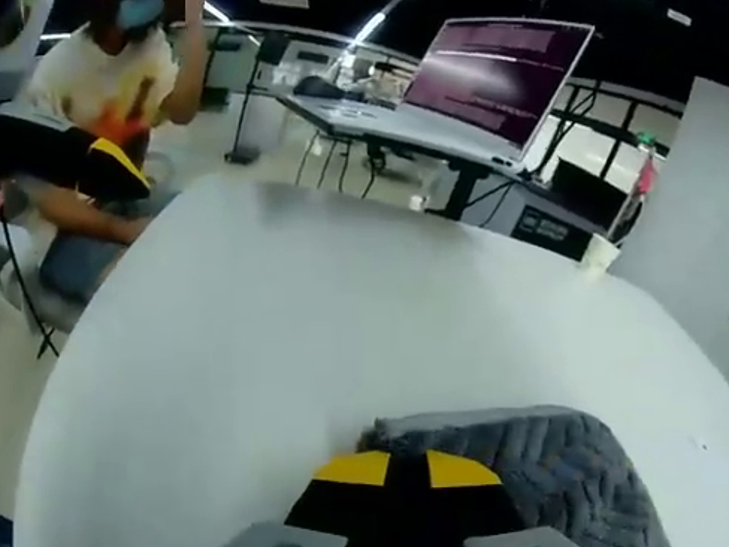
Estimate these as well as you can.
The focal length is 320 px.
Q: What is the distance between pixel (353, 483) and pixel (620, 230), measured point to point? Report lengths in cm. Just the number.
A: 281.0
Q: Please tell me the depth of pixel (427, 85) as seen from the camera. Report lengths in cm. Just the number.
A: 51.6
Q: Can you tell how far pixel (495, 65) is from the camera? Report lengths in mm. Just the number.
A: 377
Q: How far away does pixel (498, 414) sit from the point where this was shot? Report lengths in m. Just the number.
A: 0.144
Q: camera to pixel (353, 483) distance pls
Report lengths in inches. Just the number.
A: 3.0
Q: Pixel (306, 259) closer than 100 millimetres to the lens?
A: No
